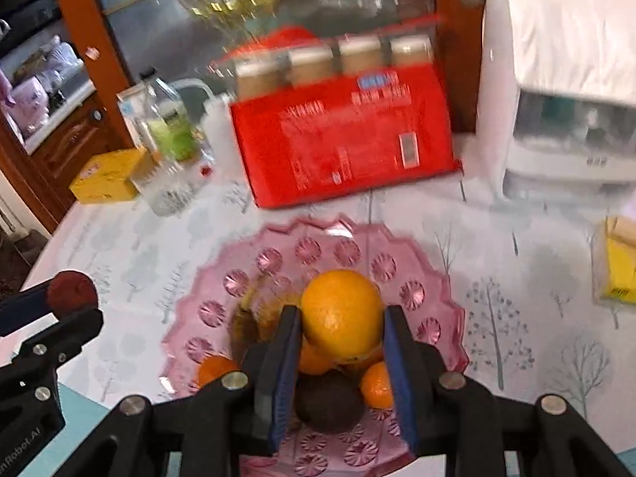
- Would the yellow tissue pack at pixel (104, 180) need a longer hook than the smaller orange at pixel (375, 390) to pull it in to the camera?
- yes
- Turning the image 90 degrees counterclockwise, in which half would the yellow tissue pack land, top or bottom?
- bottom
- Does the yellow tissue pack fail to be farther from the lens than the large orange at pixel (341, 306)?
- no
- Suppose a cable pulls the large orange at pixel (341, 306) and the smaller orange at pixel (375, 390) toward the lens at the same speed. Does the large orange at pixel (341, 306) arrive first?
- yes
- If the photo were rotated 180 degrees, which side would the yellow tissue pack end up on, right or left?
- right
